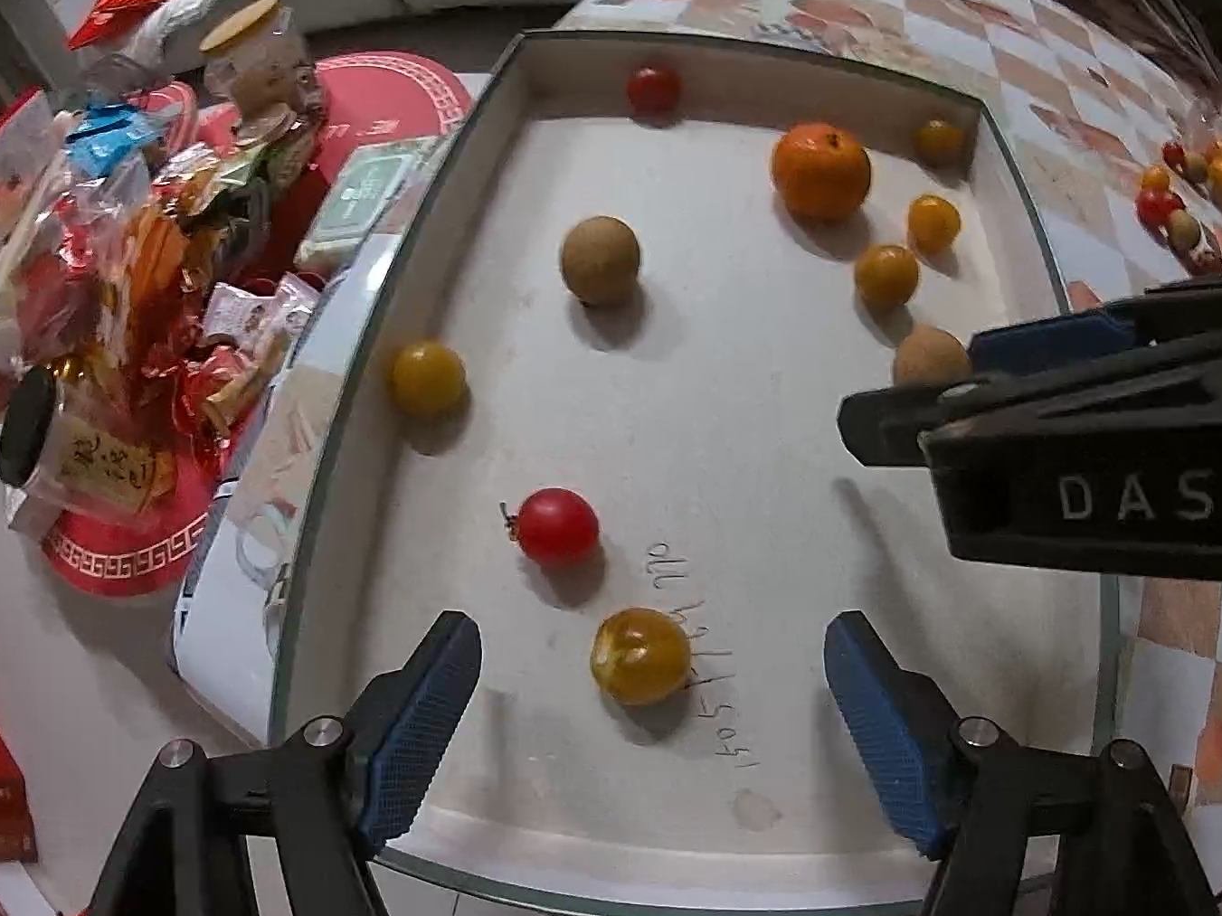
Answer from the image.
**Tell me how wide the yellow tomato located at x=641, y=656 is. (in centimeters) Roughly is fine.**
Approximately 2 centimeters.

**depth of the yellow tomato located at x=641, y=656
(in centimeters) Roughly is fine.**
Approximately 12 centimeters.

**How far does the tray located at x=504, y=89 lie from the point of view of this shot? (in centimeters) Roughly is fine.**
Approximately 18 centimeters.

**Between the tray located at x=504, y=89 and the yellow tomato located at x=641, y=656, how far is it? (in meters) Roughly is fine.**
Approximately 0.21 meters.

